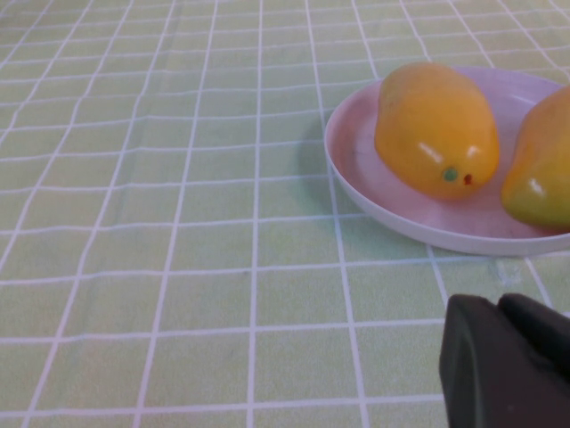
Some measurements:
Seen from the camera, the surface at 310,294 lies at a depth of 0.282 meters.
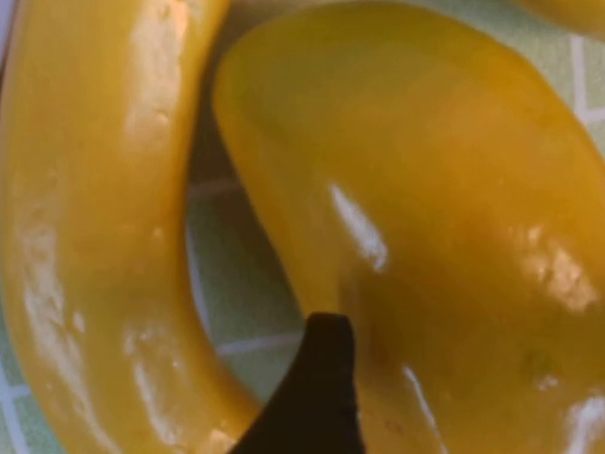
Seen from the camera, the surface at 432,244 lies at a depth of 0.114 meters.
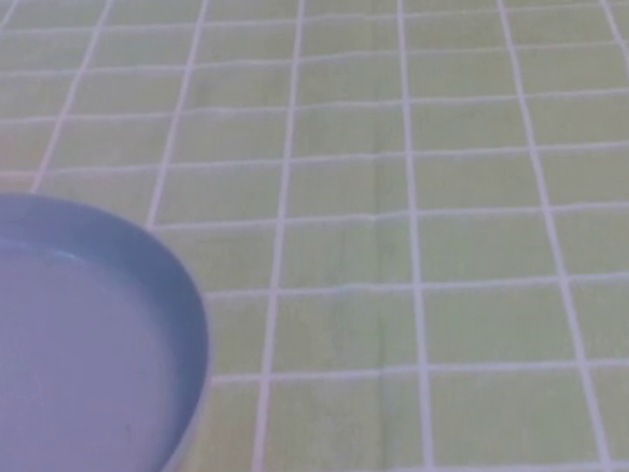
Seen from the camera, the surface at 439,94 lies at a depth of 0.437 meters.
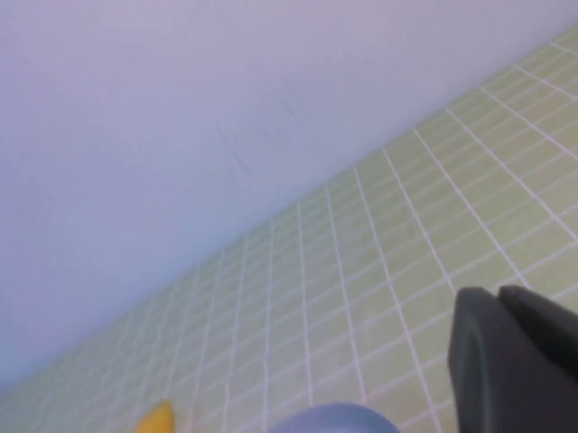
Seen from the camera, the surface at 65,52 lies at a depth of 0.601 meters.
